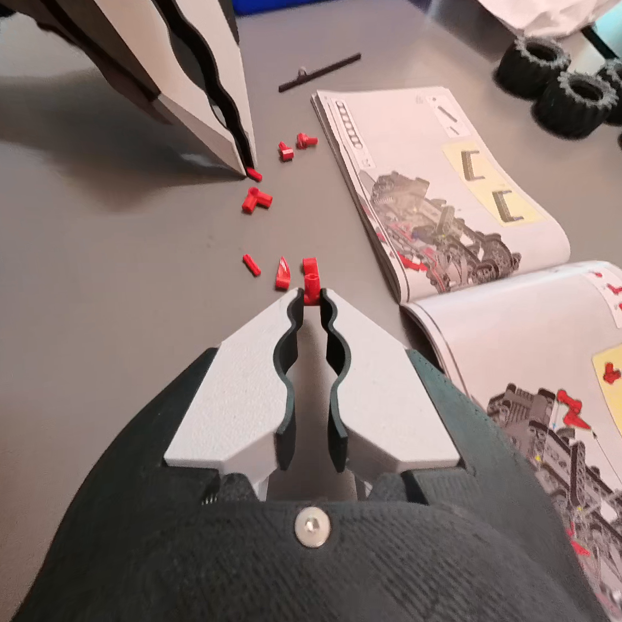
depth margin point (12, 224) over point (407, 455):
11.8 cm
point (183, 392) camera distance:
7.8 cm
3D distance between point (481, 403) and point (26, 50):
41.6 cm
